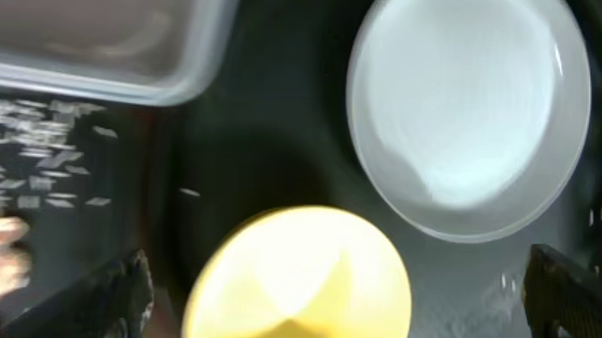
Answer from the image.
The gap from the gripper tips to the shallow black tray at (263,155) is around 194 millimetres.
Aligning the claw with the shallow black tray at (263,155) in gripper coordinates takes 46 millimetres left and 80 millimetres down.
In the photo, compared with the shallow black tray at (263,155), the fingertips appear lower.
